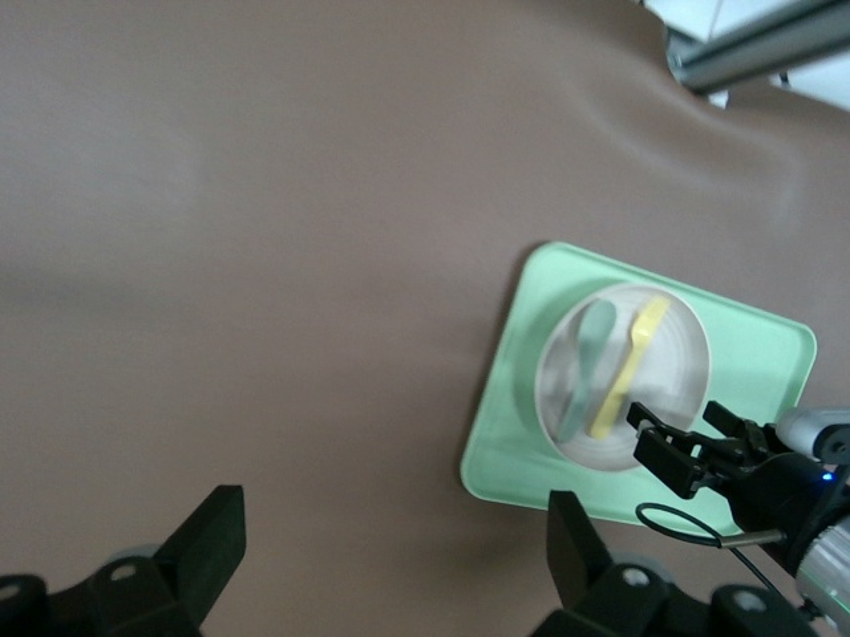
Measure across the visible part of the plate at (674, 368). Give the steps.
Actual size: about 19.6 cm
Opposite edges: (543, 429), (699, 318)
Size in pixels = sqrt((699 - 543)^2 + (429 - 318)^2) = 191 px
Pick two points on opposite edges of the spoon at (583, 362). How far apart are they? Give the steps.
Actual size: about 14.6 cm
Opposite edges: (558, 440), (604, 300)
Size in pixels = sqrt((604 - 558)^2 + (440 - 300)^2) = 147 px
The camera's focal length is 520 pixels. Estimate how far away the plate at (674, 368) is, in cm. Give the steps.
Depth = focal length * actual size / size in pixels = 520 * 19.6 / 191 = 53.4 cm
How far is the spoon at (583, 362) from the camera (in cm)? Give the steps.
Depth = focal length * actual size / size in pixels = 520 * 14.6 / 147 = 51.6 cm
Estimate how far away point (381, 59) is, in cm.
43.1
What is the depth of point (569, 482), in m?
0.545
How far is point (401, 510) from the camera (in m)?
0.512
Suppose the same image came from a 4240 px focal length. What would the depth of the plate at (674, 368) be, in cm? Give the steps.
Depth = focal length * actual size / size in pixels = 4240 * 19.6 / 191 = 435.1 cm
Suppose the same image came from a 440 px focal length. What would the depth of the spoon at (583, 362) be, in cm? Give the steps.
Depth = focal length * actual size / size in pixels = 440 * 14.6 / 147 = 43.7 cm
